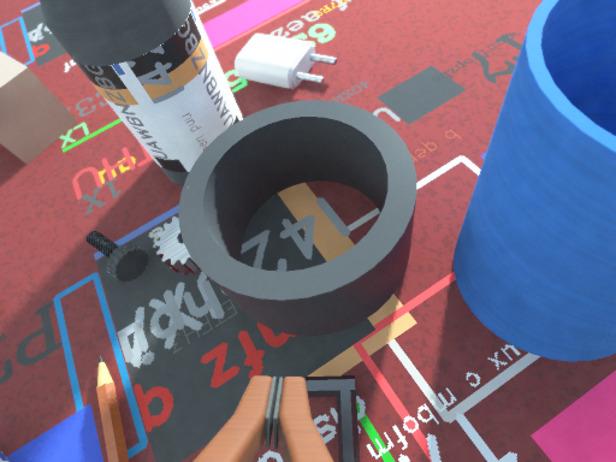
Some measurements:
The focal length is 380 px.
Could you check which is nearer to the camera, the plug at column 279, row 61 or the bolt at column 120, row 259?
The bolt.

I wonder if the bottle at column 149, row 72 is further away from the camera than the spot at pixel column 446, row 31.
No.

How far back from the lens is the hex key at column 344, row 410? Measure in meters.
About 0.145 m.

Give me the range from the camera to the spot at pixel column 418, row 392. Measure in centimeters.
About 15.0 cm.

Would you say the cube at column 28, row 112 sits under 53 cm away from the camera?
Yes.

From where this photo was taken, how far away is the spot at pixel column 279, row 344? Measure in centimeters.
About 17.0 cm.

